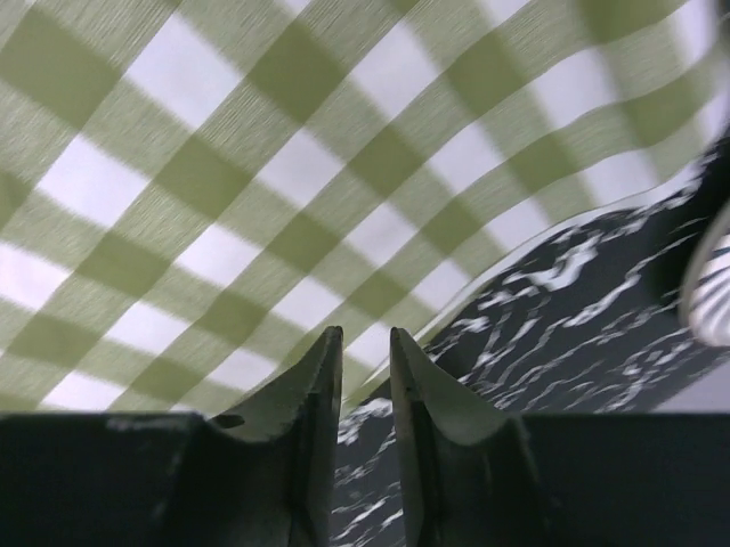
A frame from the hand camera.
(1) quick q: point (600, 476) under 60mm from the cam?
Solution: yep
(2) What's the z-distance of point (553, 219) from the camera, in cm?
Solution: about 22.6cm
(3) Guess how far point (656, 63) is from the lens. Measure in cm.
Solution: about 18.2cm
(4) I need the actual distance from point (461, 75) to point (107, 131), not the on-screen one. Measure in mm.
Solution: about 127mm
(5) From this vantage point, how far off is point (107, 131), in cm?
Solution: about 14.4cm
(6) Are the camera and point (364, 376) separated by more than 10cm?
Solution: yep
